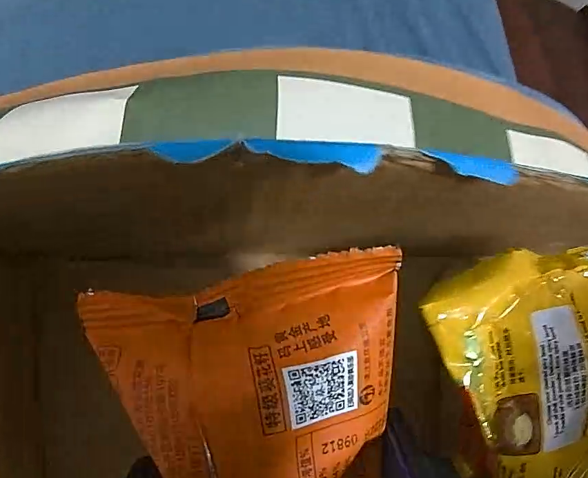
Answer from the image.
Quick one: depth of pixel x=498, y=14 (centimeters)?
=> Roughly 73.2 centimeters.
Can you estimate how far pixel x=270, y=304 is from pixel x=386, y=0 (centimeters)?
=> About 74.9 centimeters.
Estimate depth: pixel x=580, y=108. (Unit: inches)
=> It's 52.9 inches away.
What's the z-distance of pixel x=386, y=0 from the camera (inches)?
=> Looks like 26.1 inches.
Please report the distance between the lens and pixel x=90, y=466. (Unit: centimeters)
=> The depth is 15.4 centimeters.
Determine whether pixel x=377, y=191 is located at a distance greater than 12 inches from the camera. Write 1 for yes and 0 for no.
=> 0
